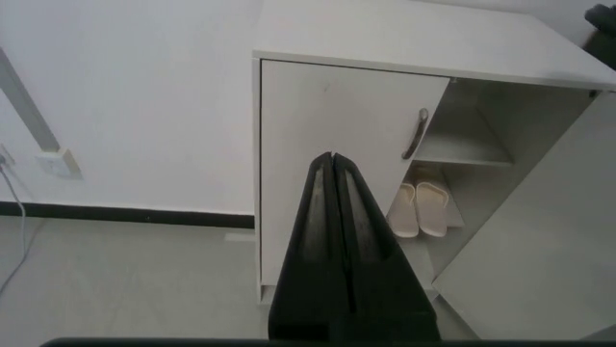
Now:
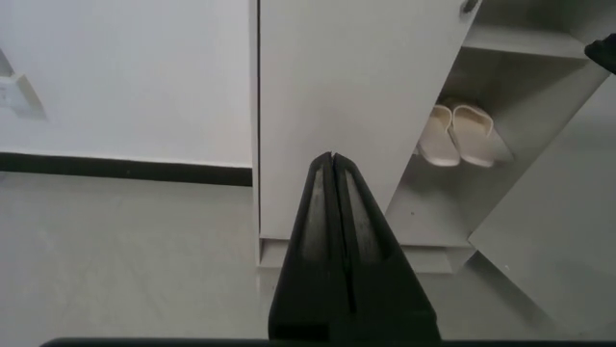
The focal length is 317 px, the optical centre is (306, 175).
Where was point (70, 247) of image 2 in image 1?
[104, 286]
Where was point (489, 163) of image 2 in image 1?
[442, 233]
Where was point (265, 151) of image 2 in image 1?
[266, 237]
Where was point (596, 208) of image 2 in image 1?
[515, 277]
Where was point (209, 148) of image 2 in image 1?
[218, 201]
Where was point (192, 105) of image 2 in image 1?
[205, 171]
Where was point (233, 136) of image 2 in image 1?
[238, 192]
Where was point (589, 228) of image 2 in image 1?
[512, 291]
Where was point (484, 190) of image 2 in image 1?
[444, 245]
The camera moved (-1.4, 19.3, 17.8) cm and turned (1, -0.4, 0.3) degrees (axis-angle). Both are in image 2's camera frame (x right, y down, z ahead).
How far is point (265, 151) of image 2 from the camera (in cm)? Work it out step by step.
In image 1: (266, 237)
Lens distortion: small
Without the rotation = (266, 237) rotated by (-1, 0.4, -0.3) degrees = (268, 243)
Disparity in y = 243 - 151 = 92 px
Pixels from centre = 243 - 175 = 68 px
Depth = (focal length * move down - pixels from centre * move ahead) / disparity = (317 * 19.3 - 68 * 17.8) / 92 = (6118.1 - 1210.4) / 92 = 4907.7 / 92 = 53.3 cm
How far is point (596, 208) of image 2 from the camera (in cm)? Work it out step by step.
In image 1: (515, 277)
Lens distortion: small
Without the rotation = (515, 277) rotated by (-1, 0.4, -0.3) degrees = (520, 283)
Disparity in x = 520 - 596 = -76 px
Pixels from centre = 520 - 306 = 214 px
Depth = (focal length * move right - pixels from centre * move ahead) / disparity = (317 * (-1.4) - 214 * 17.8) / (-76) = (-443.8 - 3809.2) / (-76) = -4253 / (-76) = 56.0 cm
